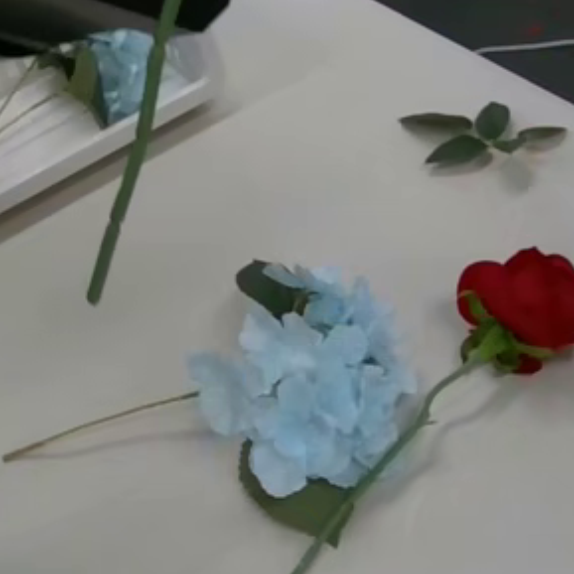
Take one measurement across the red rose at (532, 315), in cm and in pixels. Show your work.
Real span: about 6.7 cm
Endpoints: (506, 261), (550, 352)
Span in the image = sqrt((550 - 506)^2 + (352 - 261)^2) = 101 px
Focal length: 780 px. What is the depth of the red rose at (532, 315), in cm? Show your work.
Depth = focal length * real span / span in the image = 780 * 6.7 / 101 = 51.7 cm
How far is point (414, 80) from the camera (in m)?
0.796
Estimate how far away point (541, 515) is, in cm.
47.3
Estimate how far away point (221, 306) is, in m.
0.656
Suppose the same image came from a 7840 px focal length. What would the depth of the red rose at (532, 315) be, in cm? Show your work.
Depth = focal length * real span / span in the image = 7840 * 6.7 / 101 = 520.1 cm
